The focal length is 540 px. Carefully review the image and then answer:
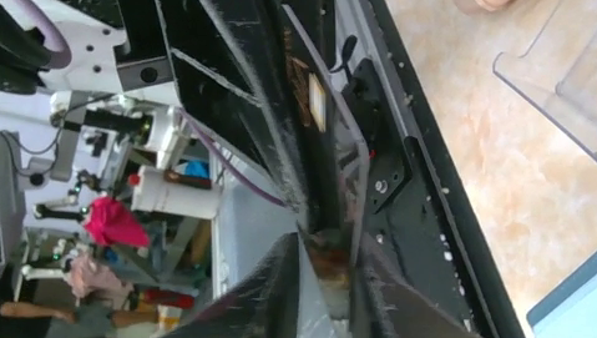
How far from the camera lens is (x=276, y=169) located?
154 millimetres

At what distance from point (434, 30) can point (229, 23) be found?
45.5 cm

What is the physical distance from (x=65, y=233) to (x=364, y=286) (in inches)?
144.72

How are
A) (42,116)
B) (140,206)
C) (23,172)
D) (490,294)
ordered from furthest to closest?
(42,116)
(140,206)
(23,172)
(490,294)

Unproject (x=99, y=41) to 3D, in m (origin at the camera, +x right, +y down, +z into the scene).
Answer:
(-0.169, -0.108, 0.471)

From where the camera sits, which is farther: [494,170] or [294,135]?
[494,170]

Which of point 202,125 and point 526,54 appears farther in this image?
point 526,54

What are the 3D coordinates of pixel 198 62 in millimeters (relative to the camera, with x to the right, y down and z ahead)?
(-31, -33, 170)

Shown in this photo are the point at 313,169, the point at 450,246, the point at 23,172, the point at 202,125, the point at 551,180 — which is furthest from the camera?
the point at 23,172

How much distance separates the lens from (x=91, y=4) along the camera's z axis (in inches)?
11.68

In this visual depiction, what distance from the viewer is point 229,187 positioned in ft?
3.537

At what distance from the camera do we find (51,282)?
137.94 inches

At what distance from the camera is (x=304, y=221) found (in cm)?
13.9

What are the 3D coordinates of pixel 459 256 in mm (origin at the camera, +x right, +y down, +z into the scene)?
(138, 74, 451)

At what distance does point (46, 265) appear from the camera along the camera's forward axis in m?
3.486

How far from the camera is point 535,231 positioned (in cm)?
37.8

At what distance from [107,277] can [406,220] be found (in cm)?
317.0

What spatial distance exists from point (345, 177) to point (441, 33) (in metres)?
0.444

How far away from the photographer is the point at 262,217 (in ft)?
2.889

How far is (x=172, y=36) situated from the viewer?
0.564 ft

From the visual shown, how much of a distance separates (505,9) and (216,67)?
1.210ft

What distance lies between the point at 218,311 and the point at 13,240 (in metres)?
0.804

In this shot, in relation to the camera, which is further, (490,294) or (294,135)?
(490,294)
